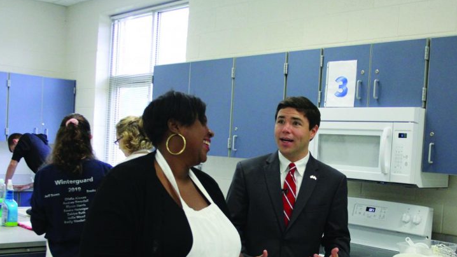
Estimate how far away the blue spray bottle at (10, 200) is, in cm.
334.2
